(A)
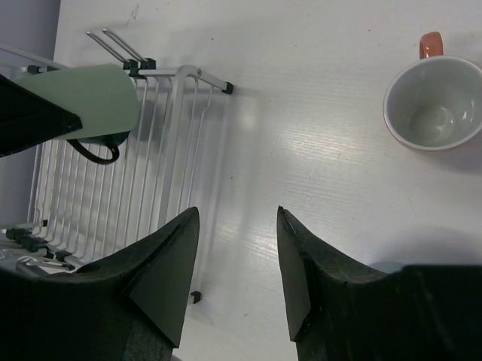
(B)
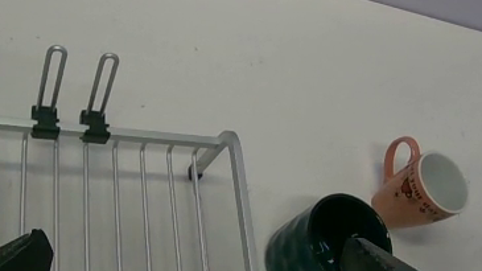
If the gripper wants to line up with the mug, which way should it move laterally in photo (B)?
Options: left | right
right
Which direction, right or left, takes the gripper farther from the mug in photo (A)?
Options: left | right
left
